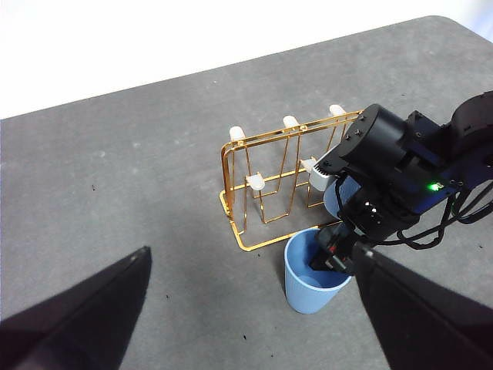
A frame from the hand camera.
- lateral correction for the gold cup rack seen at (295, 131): right
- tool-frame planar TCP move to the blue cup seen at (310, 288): right: 67 millimetres; down: 178 millimetres
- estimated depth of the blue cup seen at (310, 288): 400 millimetres
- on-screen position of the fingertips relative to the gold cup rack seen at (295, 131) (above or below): below
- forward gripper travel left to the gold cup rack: 360 millimetres
